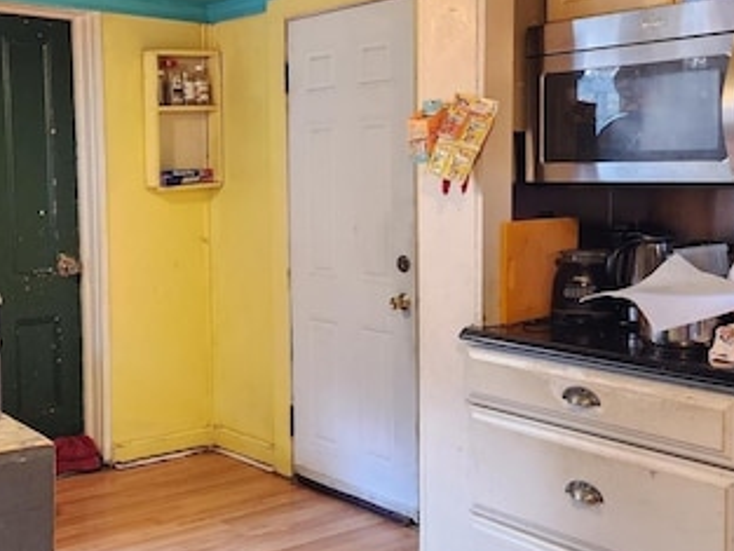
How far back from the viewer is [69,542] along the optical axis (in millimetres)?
3505

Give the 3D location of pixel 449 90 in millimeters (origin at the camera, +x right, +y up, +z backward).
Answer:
(218, 503, -2692)

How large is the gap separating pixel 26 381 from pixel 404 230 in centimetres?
182

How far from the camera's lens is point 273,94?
4214 millimetres

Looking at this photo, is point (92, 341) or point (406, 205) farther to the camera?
point (92, 341)

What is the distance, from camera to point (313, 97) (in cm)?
403

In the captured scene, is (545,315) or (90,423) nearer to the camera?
(545,315)

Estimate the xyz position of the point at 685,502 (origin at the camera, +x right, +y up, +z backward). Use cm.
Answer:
(68, -49, -222)

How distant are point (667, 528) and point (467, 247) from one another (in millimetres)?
848

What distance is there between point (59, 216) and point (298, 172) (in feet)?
3.63

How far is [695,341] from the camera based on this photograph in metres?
2.38

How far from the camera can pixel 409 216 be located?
145 inches

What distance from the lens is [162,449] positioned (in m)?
4.57

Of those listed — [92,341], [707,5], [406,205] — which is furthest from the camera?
[92,341]

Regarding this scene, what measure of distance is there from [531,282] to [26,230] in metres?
2.41

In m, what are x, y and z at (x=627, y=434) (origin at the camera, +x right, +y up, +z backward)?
(0.58, -0.36, -2.31)

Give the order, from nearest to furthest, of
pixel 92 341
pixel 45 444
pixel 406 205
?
pixel 45 444 → pixel 406 205 → pixel 92 341

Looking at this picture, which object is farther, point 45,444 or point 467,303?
point 467,303

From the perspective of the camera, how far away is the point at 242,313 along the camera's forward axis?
178 inches

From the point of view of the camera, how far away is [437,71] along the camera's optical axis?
8.93ft

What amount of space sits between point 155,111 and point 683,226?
2.37 metres

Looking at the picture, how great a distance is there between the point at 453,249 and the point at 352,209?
125 centimetres

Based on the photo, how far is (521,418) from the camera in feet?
8.31
